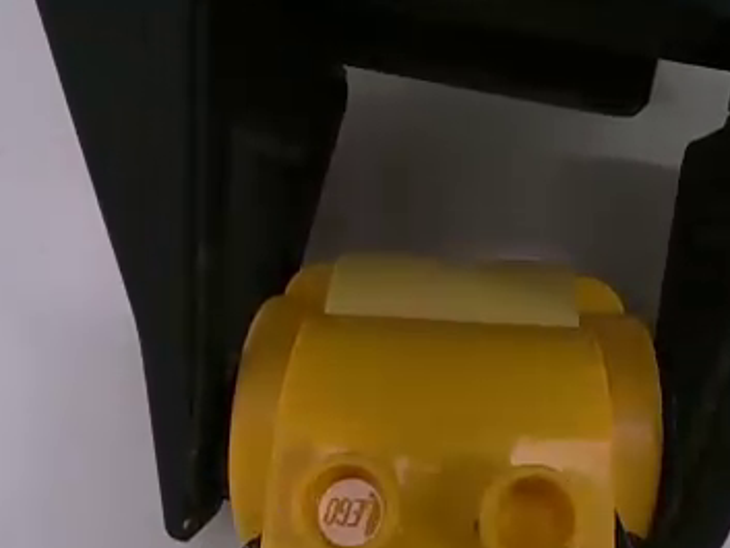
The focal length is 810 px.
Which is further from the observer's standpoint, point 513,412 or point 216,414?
point 216,414

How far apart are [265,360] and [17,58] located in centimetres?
10.4

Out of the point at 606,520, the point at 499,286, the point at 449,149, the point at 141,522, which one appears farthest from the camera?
the point at 449,149

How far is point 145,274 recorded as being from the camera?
0.102 m

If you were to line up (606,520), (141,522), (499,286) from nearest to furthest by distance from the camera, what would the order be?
(606,520) < (499,286) < (141,522)

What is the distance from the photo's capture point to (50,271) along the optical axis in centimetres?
15.0

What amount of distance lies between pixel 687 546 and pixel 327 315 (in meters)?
0.055

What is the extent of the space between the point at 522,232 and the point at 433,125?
28mm

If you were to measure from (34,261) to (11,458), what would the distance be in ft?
0.116

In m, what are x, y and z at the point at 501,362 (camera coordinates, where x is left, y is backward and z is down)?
(-0.015, -0.086, 0.010)

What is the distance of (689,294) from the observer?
3.70 inches

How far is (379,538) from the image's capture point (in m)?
0.076

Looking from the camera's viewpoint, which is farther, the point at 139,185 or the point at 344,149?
the point at 344,149

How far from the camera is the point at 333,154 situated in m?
0.155

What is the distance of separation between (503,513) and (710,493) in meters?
0.034

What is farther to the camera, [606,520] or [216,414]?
[216,414]

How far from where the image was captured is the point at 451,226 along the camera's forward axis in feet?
0.483

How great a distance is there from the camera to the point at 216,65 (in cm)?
9.0

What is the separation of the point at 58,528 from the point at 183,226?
0.065 meters

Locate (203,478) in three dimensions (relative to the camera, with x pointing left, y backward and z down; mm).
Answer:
(23, -116, 29)

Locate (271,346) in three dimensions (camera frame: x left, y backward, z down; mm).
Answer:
(11, -100, 9)

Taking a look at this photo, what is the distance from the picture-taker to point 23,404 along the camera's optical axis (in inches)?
5.55

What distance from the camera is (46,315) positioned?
147 millimetres
